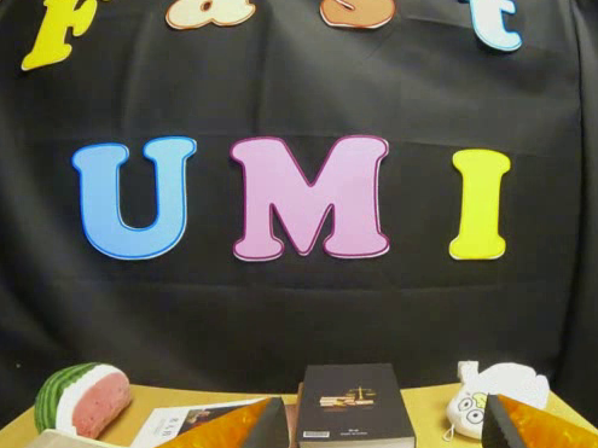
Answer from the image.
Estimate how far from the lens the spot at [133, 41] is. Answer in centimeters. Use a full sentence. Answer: The spot at [133, 41] has a depth from the camera of 91 cm.
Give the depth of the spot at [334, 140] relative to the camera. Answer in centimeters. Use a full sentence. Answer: The spot at [334, 140] appears at a camera distance of 91 cm.
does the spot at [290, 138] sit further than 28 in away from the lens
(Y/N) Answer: Y.
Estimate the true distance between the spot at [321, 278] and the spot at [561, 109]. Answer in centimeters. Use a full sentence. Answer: Taking depth into account, the spot at [321, 278] and the spot at [561, 109] are 85 cm apart.
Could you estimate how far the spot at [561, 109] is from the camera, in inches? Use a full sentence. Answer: The distance from the camera to the spot at [561, 109] is 35 in.
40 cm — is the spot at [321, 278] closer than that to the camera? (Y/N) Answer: N.
